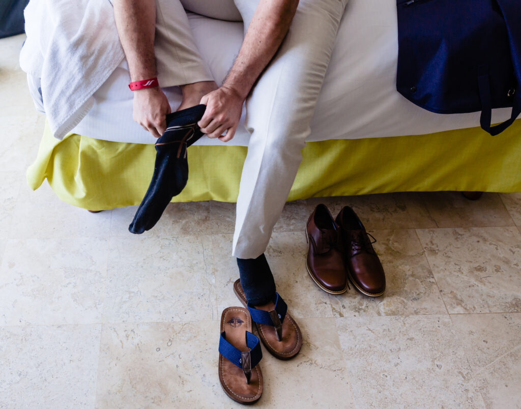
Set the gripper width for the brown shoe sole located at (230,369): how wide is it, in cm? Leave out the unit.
9.8
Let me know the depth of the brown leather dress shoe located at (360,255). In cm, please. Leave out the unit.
181.2
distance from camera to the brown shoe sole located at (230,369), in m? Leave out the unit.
1.611
